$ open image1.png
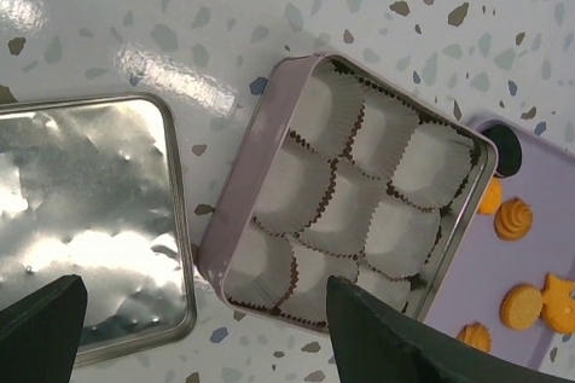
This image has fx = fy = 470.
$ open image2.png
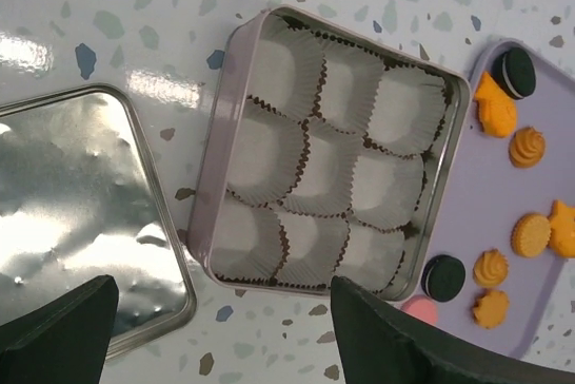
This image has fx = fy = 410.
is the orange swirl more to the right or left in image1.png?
Right.
